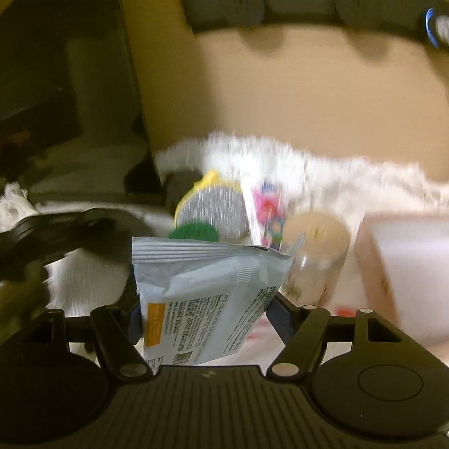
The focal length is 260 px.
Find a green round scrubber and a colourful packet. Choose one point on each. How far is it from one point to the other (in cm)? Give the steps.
Green round scrubber: at (194, 231), depth ~ 31.0 cm
Colourful packet: at (267, 214), depth ~ 34.1 cm
Difference in the image plane ~ 9.8 cm
Depth difference = 34.1 - 31.0 = 3.1 cm
Total distance = sqrt(difference in the image plane**2 + depth difference**2) = sqrt(9.8**2 + 3.1**2) = 10.3 cm
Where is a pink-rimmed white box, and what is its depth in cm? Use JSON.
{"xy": [420, 262], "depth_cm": 28.6}
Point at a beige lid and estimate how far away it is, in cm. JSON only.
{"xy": [313, 241], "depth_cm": 23.2}
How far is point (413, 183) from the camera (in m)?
0.29
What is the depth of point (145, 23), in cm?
28.5
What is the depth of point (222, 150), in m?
0.37
